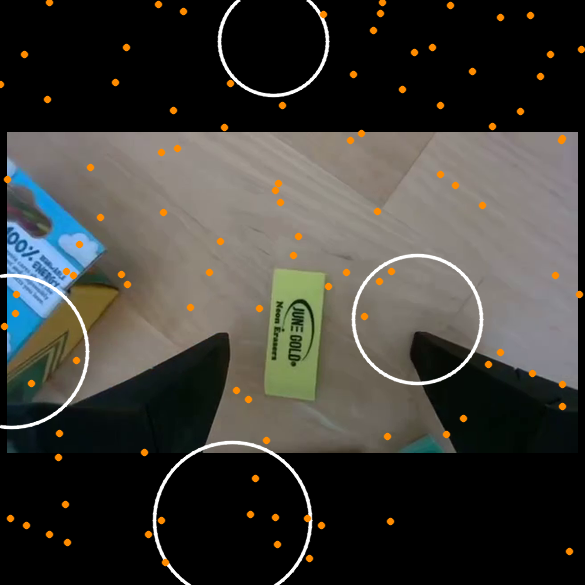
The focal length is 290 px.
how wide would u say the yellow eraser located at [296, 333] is 2.0 centimetres
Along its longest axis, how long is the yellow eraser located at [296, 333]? 4.7 centimetres
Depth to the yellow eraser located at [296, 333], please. 10.8 centimetres
